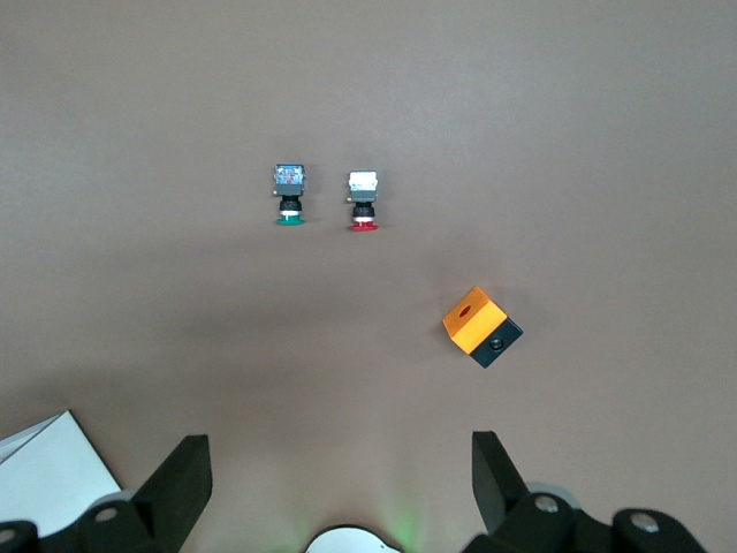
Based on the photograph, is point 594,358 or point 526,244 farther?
point 594,358

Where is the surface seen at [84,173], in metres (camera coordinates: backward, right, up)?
(-0.600, -0.390, 0.143)

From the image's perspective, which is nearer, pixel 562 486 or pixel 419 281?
pixel 419 281

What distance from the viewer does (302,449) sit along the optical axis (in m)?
0.71

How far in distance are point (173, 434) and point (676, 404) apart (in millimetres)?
794

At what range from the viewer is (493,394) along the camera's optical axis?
2.254 feet

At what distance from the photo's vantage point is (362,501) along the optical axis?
73.5 cm

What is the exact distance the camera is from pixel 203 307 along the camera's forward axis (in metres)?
0.65

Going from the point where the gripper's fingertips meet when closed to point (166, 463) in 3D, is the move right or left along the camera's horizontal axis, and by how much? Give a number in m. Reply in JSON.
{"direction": "left", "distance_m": 0.049}

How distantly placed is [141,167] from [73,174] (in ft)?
0.31

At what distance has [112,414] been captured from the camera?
2.265ft

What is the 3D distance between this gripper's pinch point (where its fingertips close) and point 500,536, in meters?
0.08

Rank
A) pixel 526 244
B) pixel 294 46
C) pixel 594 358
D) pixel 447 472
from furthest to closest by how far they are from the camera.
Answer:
pixel 447 472, pixel 594 358, pixel 526 244, pixel 294 46

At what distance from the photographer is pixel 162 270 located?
2.081ft

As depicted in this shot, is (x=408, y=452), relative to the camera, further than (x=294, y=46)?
Yes

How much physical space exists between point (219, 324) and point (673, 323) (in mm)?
674

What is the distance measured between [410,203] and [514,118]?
175 mm

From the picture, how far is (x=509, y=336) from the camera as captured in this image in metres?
0.58

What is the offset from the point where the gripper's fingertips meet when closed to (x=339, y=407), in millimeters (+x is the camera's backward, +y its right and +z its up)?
(-527, -39, -140)

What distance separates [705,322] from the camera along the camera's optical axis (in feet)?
2.16

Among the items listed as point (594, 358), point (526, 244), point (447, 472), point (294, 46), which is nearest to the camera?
point (294, 46)

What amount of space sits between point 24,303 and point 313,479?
1.679ft

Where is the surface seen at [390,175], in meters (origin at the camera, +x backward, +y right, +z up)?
(-0.604, 0.027, 0.139)

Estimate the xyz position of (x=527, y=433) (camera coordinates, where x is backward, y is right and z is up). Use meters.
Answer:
(-0.705, 0.249, -0.247)

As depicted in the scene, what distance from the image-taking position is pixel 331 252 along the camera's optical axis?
0.63 m

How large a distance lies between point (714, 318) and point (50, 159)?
0.97m

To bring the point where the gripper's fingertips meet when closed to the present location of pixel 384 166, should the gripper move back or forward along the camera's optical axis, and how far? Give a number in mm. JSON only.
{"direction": "forward", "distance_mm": 437}
